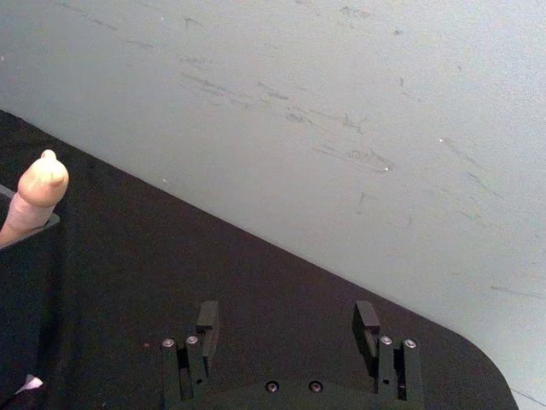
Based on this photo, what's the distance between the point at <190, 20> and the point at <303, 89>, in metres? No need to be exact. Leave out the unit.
0.15
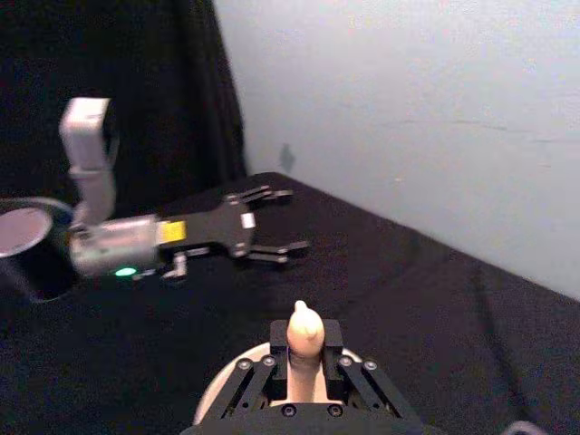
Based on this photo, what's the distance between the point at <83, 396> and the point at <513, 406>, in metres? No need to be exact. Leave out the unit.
0.39
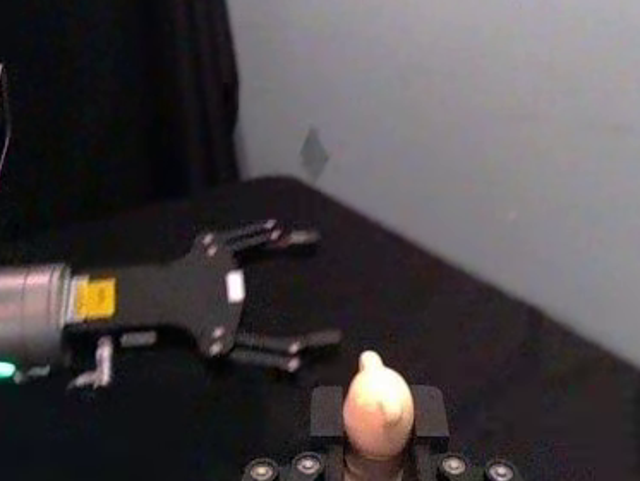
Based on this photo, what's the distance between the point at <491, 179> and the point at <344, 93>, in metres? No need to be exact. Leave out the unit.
0.23
